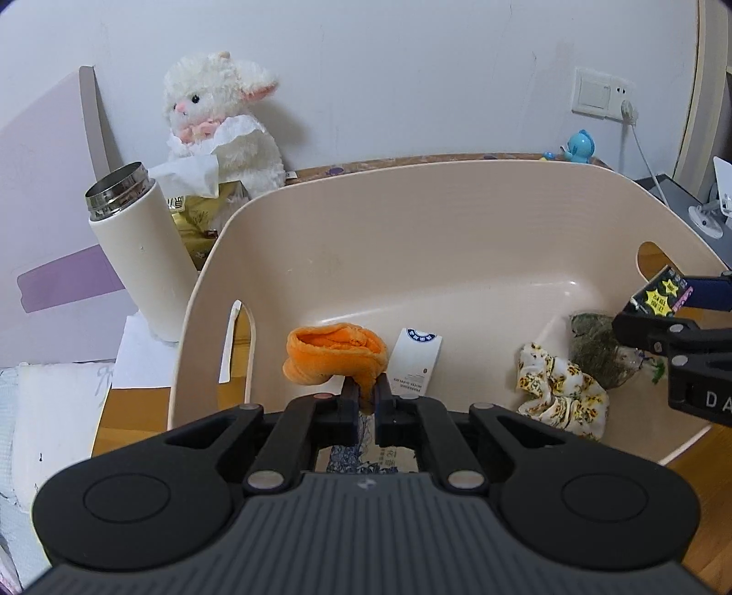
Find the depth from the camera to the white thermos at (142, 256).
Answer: 21.6 cm
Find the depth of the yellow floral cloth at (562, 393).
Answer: 18.8 cm
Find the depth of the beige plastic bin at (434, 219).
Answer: 24.1 cm
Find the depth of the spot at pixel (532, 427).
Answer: 7.8 cm
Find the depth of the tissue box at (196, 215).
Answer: 31.9 cm
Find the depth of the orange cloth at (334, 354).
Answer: 14.3 cm
